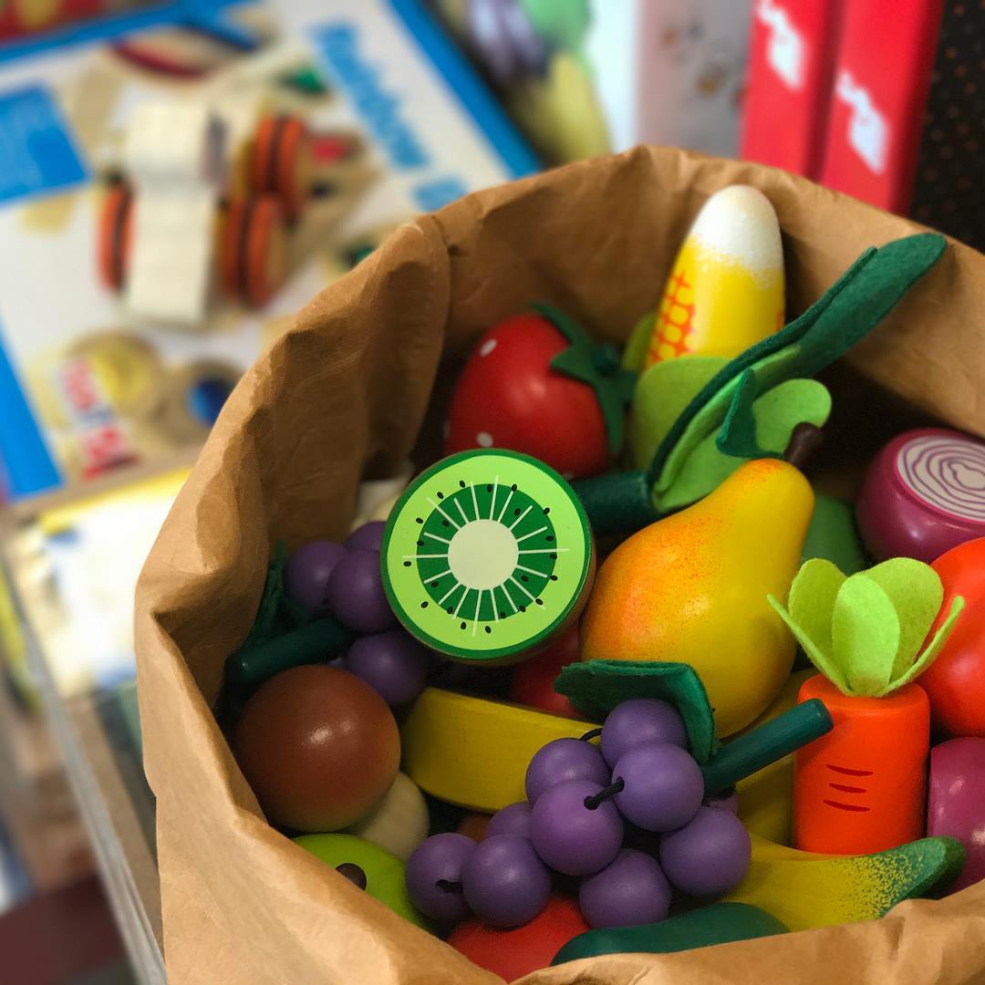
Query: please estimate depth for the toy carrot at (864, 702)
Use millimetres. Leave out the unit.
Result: 416
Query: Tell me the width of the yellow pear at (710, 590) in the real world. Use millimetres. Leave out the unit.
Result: 53
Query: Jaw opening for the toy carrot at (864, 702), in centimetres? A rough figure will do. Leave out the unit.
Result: 3
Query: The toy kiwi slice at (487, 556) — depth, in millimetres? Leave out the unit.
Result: 441
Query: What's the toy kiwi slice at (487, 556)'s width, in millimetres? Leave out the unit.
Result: 49
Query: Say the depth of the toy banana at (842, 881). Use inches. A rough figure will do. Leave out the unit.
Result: 16
